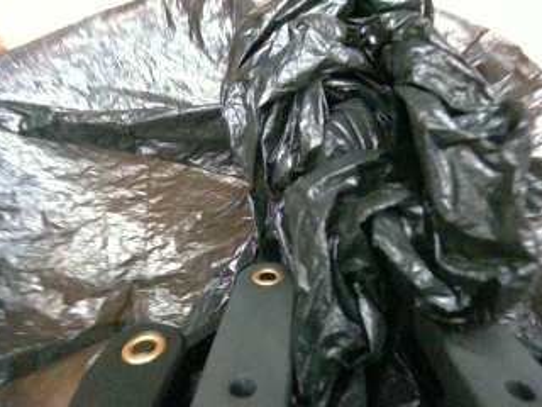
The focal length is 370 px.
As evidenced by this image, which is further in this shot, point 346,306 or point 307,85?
point 307,85

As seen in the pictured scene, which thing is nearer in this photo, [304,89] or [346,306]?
[346,306]

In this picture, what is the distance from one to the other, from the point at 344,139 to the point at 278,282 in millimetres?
38

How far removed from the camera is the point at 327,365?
0.065 meters

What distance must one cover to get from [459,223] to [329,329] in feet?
0.097

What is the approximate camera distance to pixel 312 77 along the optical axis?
0.315ft

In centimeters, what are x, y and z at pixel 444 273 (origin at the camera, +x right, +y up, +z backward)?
(3.0, -1.2, -6.2)

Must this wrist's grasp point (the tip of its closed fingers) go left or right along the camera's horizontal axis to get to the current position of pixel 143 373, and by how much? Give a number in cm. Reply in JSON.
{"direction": "left", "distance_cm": 3.4}

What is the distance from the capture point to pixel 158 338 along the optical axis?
6.4cm

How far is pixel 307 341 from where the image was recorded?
2.59 inches

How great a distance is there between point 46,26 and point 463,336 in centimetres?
26.9

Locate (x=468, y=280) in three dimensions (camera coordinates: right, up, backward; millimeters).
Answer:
(33, -13, -59)

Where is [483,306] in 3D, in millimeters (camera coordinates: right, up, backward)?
(36, -17, -60)

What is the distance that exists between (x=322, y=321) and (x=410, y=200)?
0.028 metres

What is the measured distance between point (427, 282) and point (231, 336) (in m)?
0.035

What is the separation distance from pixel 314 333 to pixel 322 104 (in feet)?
0.184

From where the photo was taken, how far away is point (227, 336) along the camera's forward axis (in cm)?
6.3

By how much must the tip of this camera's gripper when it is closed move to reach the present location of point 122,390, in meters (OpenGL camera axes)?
(-0.036, -0.021, 0.058)

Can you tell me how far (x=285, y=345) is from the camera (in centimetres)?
6.0

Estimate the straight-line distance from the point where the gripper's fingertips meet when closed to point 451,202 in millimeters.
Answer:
53

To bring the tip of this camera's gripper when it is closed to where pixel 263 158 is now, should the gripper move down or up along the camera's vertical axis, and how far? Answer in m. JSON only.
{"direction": "up", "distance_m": 0.018}

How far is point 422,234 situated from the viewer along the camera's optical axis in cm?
6.6

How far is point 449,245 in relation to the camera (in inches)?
2.46

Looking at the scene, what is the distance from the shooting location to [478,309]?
0.060 m

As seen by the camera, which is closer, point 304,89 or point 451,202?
point 451,202
